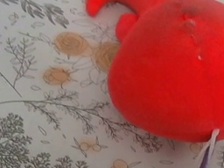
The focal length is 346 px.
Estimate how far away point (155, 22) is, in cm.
23.6
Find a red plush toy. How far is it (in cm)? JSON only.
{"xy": [192, 64], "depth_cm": 21.1}
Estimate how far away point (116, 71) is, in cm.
24.8
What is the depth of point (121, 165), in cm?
26.0
